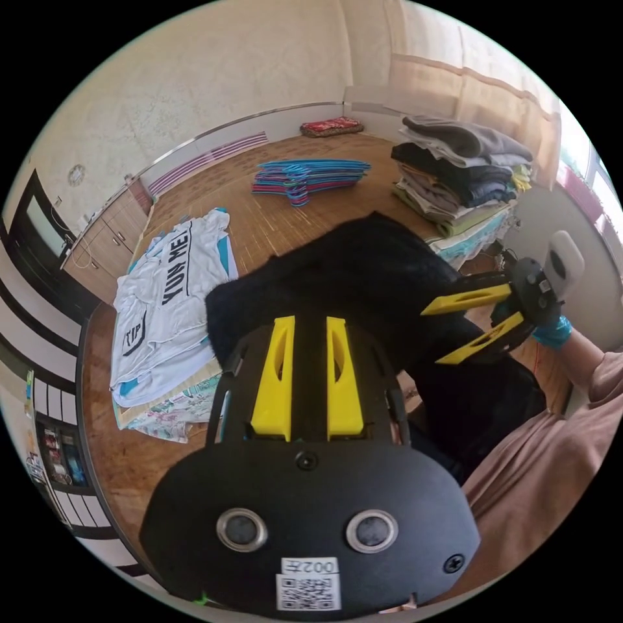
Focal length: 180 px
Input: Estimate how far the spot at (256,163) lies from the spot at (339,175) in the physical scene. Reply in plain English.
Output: A straight line from the spot at (339,175) to the spot at (256,163) would be 85.8 cm long.
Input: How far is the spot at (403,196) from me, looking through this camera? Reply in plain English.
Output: The camera is separated from the spot at (403,196) by 54.9 cm.
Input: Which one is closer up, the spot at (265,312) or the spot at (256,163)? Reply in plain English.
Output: Comparing how far the spot at (265,312) and the spot at (256,163) are from the camera, the nearer is the spot at (265,312).
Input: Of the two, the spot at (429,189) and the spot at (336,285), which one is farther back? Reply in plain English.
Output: From the camera's viewpoint, the farther of the spot at (429,189) and the spot at (336,285) is the spot at (429,189).
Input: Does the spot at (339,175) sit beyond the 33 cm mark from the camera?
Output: Yes.
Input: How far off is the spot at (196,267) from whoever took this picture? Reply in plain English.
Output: The depth of the spot at (196,267) is 50.0 cm.
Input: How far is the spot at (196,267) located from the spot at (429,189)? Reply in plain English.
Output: Going straight from the spot at (196,267) to the spot at (429,189) covers 78.1 cm.
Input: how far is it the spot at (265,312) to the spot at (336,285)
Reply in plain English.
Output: A string stretched from the spot at (265,312) to the spot at (336,285) would measure 13.9 cm.
